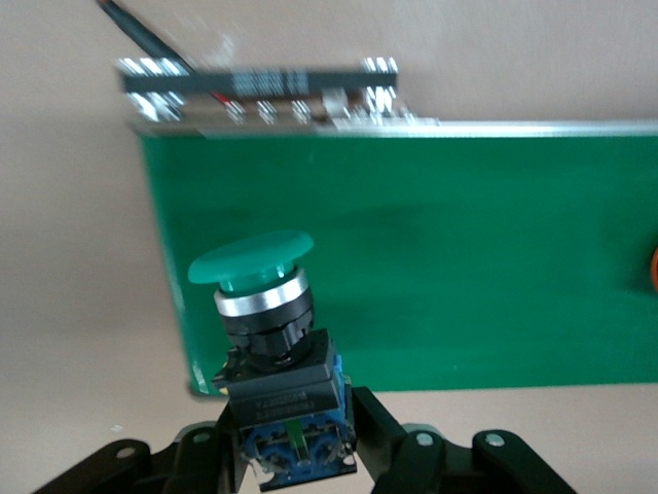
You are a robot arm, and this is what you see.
### Relative to the camera, is point x=17, y=474 nearer than point x=609, y=258? Yes or no?
No

### whats closer to the camera point x=83, y=278 or the green-capped button at x=269, y=344
The green-capped button at x=269, y=344

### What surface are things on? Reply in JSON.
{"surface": "plain, smooth beige surface"}

### Estimate the distance from the camera to point x=33, y=35. Use cm.
~21.1 cm

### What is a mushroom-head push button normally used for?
It is pressed by hand to operate a switch, such as one that starts a machine.

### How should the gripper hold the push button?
Grip it firmly by its body below the cap, without pressing the cap or straining the contact block.

